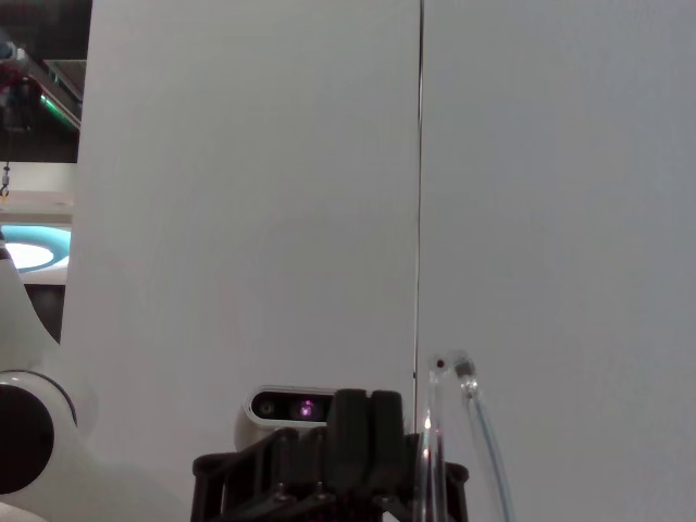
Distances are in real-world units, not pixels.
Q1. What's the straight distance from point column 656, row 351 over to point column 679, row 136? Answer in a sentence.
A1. The distance from point column 656, row 351 to point column 679, row 136 is 24.1 cm.

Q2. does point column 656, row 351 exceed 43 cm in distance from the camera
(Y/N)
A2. Y

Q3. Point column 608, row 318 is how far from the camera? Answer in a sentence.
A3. Point column 608, row 318 is at a depth of 74.0 cm.

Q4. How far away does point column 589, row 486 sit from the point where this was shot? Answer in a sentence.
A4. Point column 589, row 486 lies at roughly 72.2 cm from the camera.

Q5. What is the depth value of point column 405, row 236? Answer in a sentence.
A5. Seen from the camera, point column 405, row 236 lies at a depth of 76.1 cm.

